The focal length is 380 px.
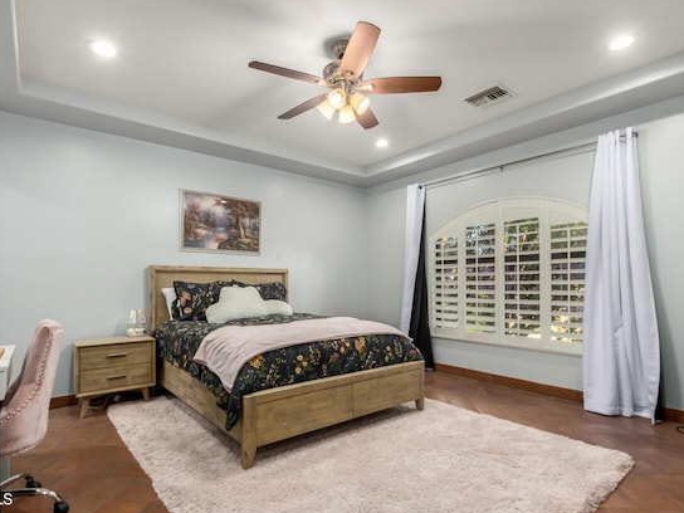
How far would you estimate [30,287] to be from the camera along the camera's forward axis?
325 cm

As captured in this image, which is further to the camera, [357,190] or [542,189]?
[357,190]

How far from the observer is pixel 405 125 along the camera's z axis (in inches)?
156

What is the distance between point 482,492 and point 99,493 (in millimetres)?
2044

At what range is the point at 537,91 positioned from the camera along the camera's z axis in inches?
130

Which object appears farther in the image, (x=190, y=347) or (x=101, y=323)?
(x=101, y=323)

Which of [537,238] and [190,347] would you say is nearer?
[190,347]

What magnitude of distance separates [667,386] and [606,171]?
72.5 inches

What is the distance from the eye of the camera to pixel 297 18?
2.31m

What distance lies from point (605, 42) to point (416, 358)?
2.70 metres

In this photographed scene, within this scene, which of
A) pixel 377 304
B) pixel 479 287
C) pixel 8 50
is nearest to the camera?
pixel 8 50

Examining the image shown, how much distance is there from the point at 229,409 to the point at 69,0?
8.35 ft

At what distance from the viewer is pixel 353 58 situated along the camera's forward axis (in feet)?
7.49

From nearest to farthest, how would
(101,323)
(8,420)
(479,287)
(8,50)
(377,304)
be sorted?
(8,420) < (8,50) < (101,323) < (479,287) < (377,304)

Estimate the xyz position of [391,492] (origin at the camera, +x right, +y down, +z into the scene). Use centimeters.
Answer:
(26, 125, 204)

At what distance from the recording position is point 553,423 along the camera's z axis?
3.11 metres

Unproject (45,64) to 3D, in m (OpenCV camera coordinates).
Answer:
(-2.21, -1.43, 2.72)

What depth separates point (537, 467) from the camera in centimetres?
234

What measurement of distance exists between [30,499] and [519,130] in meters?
4.59

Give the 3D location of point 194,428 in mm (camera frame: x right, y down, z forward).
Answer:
(-1132, 1310, 2857)

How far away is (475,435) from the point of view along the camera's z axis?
9.16 feet

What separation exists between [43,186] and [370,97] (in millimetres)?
3061

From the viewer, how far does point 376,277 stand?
19.0 ft
